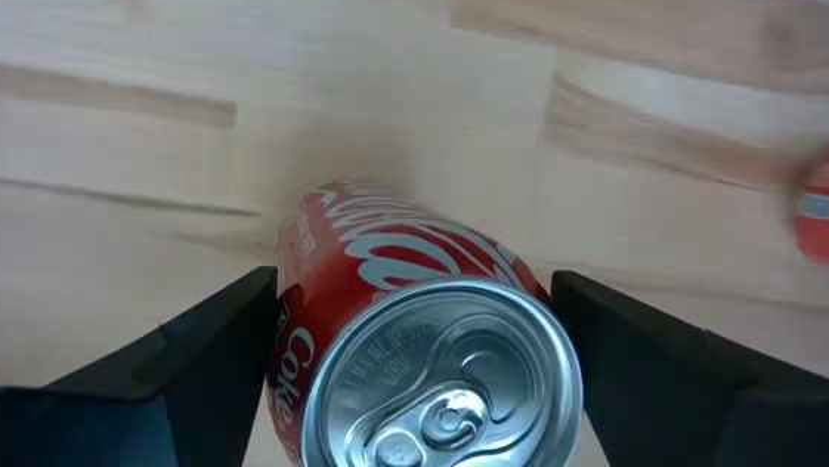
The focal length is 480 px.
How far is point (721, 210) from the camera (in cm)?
23.2
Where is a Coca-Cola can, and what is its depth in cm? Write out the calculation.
Position in the image: (424, 376)
Endpoints: (280, 323), (557, 323)
Apparent size = 557 − 280 = 277 px
True size ≈ 5.3 cm
Distance = focal length × true size / apparent size = 480 × 5.3 / 277 = 9.2 cm
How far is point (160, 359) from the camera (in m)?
0.064
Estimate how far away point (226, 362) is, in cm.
7.5
